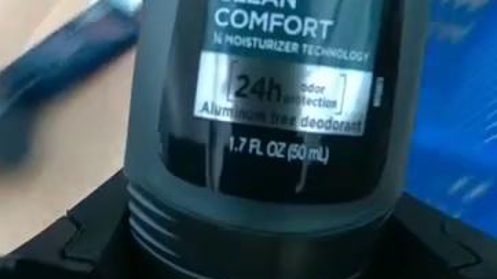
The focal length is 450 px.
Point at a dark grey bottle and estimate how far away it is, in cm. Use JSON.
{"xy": [287, 15], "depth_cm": 6.0}
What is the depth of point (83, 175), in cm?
24.4
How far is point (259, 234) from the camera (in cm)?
6.4
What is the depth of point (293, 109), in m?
0.06
